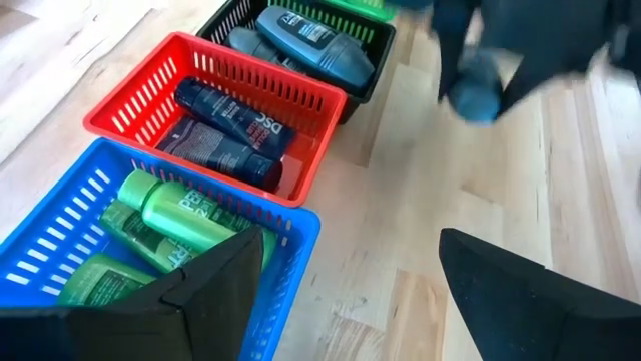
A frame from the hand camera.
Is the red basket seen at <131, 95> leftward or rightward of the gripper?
left
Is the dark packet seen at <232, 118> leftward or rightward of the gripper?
left
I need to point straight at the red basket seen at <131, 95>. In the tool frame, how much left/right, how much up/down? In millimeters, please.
left by 161 mm, up by 35 mm
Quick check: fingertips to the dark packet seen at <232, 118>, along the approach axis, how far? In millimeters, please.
about 192 mm
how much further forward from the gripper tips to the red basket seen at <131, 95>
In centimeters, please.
about 16.3 cm
